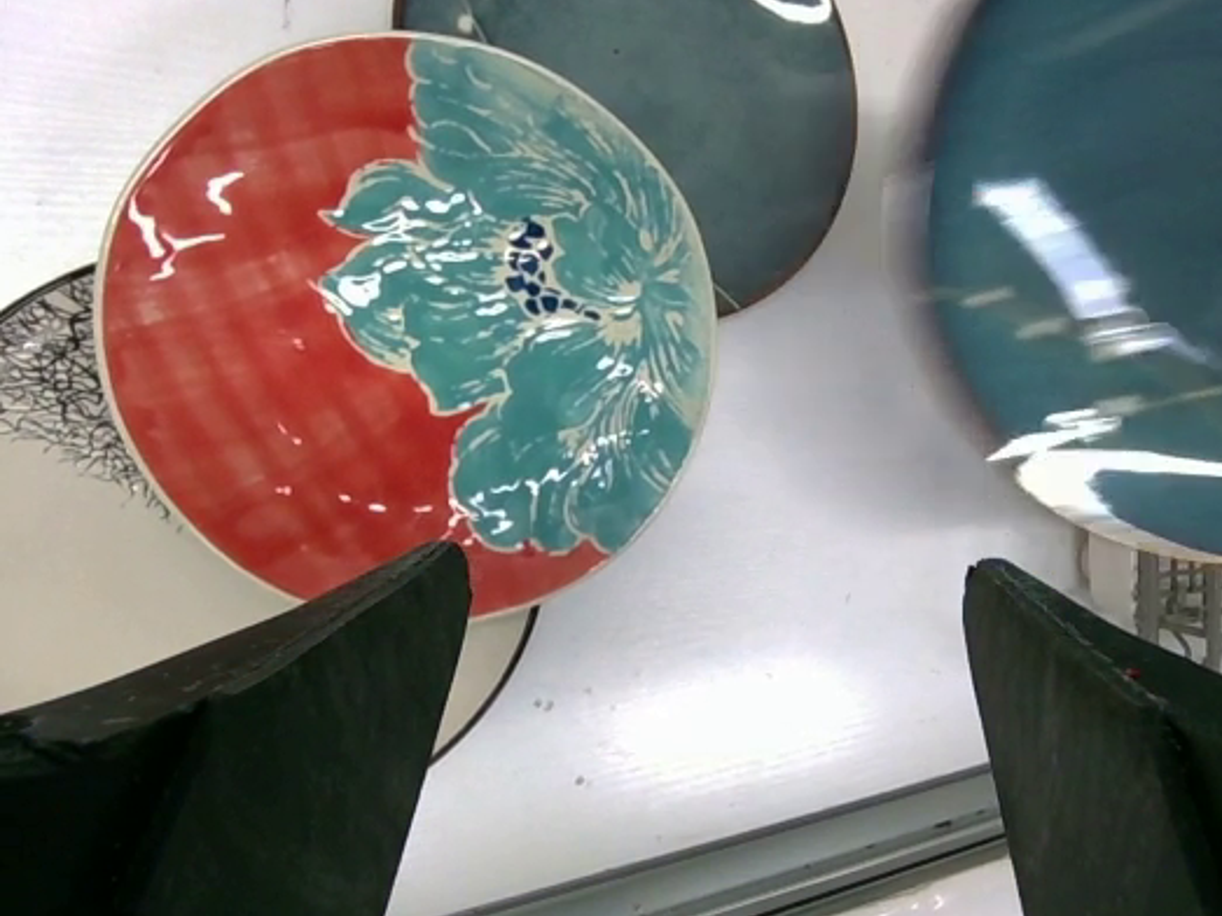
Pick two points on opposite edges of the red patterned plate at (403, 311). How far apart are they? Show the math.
Actual size ≈ 21.2 cm
Edge pixels: (99, 289), (710, 352)
Size in pixels = √((710 - 99)² + (352 - 289)²) = 614 px
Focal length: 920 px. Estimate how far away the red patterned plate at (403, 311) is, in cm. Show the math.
Distance = focal length × actual size / size in pixels = 920 × 21.2 / 614 = 31.8 cm
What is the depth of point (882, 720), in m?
0.493
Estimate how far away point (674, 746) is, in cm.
43.6
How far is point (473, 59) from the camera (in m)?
0.326
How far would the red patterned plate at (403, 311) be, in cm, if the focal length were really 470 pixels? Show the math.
Distance = focal length × actual size / size in pixels = 470 × 21.2 / 614 = 16.2 cm
